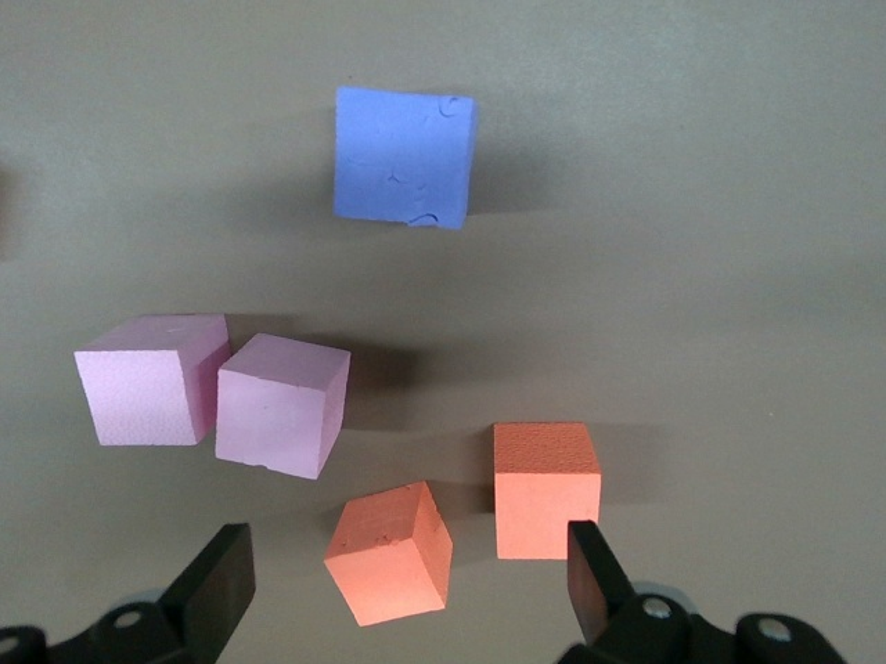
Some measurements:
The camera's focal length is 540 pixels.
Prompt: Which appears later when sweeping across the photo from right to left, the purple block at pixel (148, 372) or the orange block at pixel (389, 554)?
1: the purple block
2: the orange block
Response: 1

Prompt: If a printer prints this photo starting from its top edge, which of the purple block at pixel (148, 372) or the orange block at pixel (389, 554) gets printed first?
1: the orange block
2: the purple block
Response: 2

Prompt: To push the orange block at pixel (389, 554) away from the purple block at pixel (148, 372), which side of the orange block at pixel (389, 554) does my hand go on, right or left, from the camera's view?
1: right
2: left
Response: 2

